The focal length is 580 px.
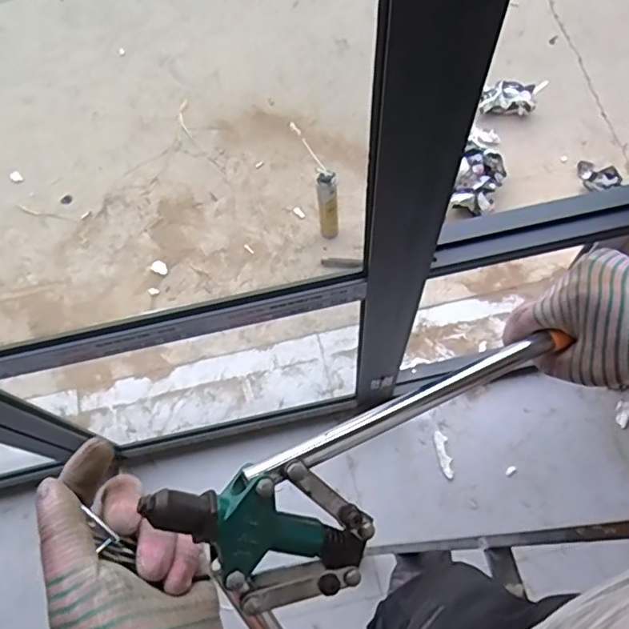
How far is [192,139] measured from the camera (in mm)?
2252

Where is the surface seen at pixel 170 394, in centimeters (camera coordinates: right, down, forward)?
(-45.6, 25.1, 181.6)

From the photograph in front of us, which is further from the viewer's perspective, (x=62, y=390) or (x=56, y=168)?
(x=56, y=168)

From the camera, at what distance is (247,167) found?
2155mm

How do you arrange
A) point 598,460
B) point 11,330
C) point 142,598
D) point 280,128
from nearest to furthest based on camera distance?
point 142,598
point 598,460
point 11,330
point 280,128

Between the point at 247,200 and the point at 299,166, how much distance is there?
23.9 centimetres

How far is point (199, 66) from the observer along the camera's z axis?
241.6 cm

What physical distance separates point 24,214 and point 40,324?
0.470 meters

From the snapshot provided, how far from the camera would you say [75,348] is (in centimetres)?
96.4

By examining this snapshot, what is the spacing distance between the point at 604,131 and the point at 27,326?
220.6 centimetres

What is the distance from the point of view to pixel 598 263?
40.5 cm

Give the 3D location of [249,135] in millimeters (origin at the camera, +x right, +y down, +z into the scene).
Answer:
(-253, -693, 2227)

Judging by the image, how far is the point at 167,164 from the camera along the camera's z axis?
7.195ft

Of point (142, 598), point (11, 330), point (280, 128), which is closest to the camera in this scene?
point (142, 598)

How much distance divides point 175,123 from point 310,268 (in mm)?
835

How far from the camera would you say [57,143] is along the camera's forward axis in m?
2.265

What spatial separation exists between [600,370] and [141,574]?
32.3 centimetres

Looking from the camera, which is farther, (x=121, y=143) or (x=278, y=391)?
(x=121, y=143)

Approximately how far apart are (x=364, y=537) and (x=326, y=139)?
1.937 metres

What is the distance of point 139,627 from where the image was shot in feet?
0.982

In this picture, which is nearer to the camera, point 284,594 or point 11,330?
point 284,594

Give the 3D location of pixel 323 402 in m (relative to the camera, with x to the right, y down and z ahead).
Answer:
(0.028, 0.263, 1.723)

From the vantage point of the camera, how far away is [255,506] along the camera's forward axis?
0.315 metres
